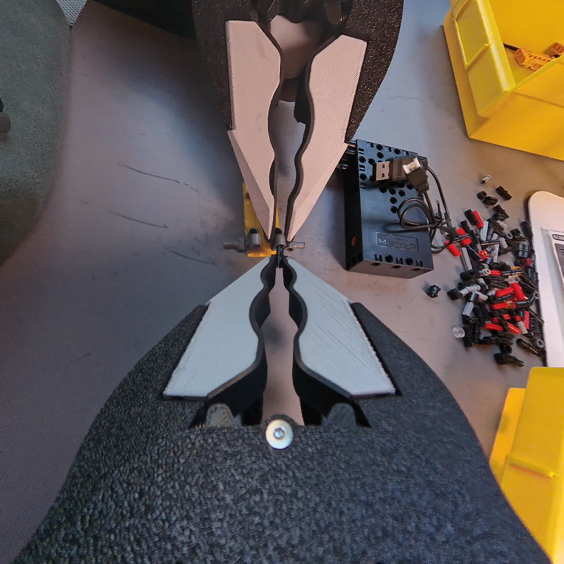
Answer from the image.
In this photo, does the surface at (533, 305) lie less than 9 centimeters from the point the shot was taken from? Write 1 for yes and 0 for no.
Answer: 0
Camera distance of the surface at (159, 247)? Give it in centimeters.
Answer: 15.7
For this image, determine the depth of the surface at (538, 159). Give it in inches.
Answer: 10.7
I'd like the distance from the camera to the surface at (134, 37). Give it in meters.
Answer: 0.198
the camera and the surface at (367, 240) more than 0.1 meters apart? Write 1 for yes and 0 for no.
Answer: 1
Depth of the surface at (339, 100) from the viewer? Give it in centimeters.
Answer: 11.8
